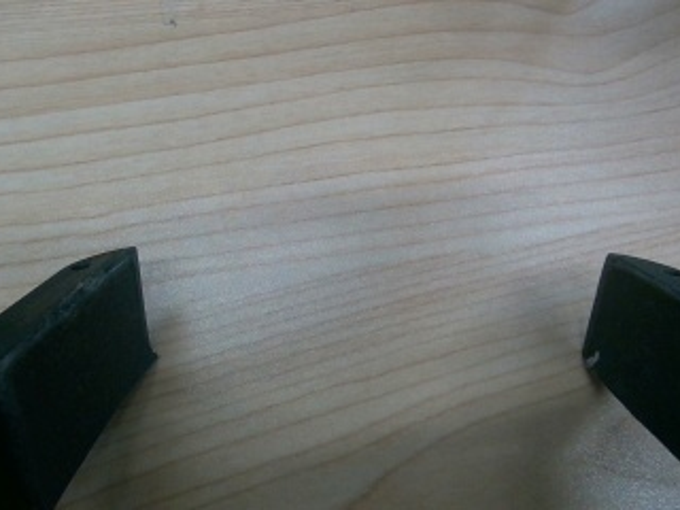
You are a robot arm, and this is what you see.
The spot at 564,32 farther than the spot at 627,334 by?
6.2 centimeters
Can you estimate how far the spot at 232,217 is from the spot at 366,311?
3.9 centimeters
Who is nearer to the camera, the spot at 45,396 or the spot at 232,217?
the spot at 45,396
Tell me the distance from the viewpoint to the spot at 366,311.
10.1 centimeters
